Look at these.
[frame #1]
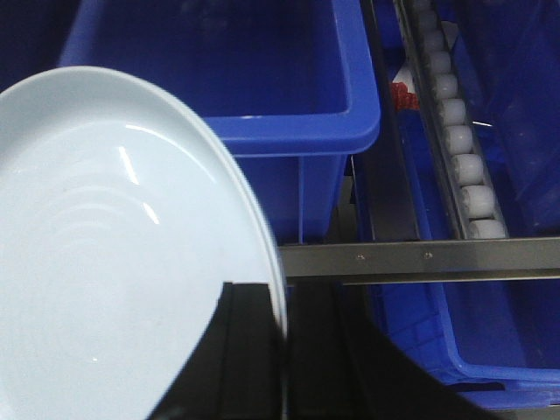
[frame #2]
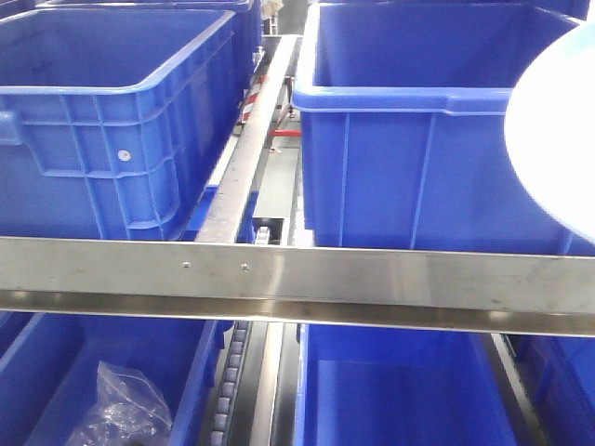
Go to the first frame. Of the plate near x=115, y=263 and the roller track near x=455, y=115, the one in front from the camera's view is the plate.
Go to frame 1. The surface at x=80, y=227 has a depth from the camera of 15.2 centimetres.
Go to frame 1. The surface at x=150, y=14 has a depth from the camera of 55.2 centimetres.
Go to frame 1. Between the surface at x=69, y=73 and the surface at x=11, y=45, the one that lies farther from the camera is the surface at x=11, y=45.
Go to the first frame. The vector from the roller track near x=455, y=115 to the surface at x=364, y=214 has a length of 16.8 centimetres.
